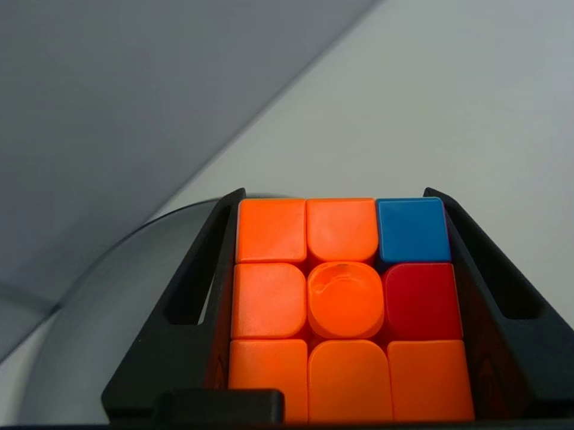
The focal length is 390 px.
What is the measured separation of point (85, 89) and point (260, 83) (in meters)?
0.14

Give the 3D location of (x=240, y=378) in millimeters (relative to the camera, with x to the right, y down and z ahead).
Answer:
(-11, 37, 87)

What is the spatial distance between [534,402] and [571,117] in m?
0.29

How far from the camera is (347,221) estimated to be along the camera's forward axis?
0.338ft

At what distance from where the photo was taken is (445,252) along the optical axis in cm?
9.8

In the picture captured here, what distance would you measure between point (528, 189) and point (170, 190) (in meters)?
0.25

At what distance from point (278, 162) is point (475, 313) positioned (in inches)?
9.17

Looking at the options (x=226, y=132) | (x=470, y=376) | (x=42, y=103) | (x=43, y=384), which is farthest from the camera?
(x=226, y=132)

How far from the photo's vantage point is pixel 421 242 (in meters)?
0.10

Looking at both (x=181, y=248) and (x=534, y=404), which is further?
(x=181, y=248)

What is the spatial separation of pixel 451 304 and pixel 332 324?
3.0 centimetres

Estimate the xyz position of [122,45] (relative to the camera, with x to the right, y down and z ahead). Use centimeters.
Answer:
(-8.7, -9.1, 21.1)

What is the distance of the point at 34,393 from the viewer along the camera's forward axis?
0.721 ft

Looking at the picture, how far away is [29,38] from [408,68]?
269 millimetres

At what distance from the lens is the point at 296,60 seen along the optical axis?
1.082ft

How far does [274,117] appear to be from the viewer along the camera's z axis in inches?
12.91

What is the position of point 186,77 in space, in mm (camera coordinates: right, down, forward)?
(-64, -89, 253)

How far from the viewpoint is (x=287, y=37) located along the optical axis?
0.31 metres

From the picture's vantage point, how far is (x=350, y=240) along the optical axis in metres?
0.10

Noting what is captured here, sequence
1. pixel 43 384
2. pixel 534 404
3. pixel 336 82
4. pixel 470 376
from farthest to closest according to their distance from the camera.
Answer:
pixel 336 82 > pixel 43 384 > pixel 470 376 > pixel 534 404

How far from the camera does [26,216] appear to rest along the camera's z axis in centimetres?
22.1

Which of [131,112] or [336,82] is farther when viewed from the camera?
[336,82]
